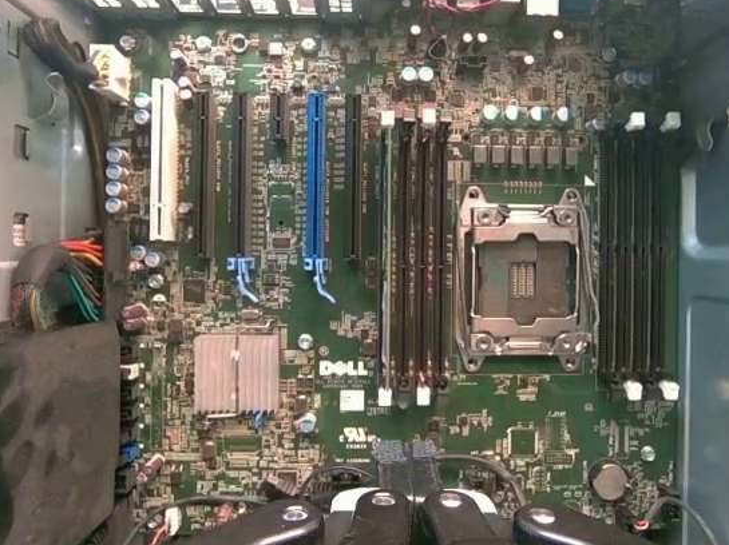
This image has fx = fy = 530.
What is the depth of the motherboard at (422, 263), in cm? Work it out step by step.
Real span ≈ 26.3 cm
Edge pixels: (129, 265), (605, 262)
Span in the image = √((605 - 129)² + (265 - 262)²) = 476 px
Distance = focal length · real span / span in the image = 530 · 26.3 / 476 = 29.3 cm
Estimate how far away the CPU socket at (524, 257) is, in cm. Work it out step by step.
Real span ≈ 8.4 cm
Edge pixels: (524, 205), (524, 355)
Span in the image = 355 - 205 = 150 px
Distance = focal length · real span / span in the image = 530 · 8.4 / 150 = 29.7 cm
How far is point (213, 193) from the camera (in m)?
0.290
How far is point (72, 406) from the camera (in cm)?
22.3
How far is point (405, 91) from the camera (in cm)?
29.6
